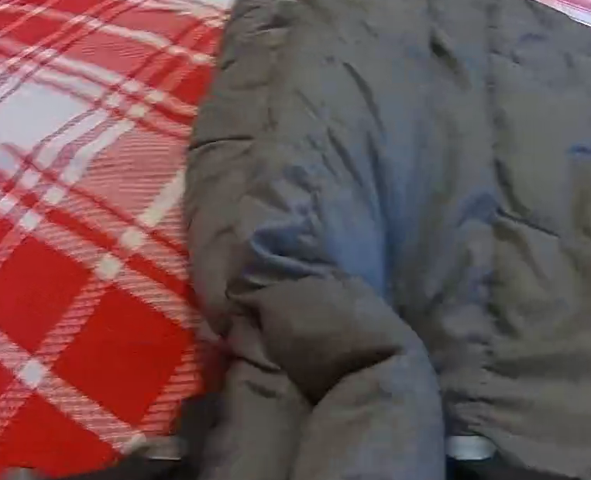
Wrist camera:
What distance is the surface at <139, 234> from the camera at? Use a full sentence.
The distance from the camera to the surface at <139, 234> is 138 mm.

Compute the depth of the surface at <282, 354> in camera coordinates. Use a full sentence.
The surface at <282, 354> has a depth from the camera of 99 mm.

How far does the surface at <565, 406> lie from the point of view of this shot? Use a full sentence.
Looking through the camera, the surface at <565, 406> is about 105 mm away.

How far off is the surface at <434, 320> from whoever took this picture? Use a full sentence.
The camera is separated from the surface at <434, 320> by 119 mm.

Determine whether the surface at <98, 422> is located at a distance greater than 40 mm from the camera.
yes

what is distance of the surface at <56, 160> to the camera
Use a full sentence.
The distance between the lens and the surface at <56, 160> is 153 mm.

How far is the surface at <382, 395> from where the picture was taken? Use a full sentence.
The z-distance from the camera to the surface at <382, 395> is 85 mm.

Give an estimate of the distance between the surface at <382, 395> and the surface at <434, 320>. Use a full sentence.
A straight line from the surface at <382, 395> to the surface at <434, 320> would be 40 mm long.

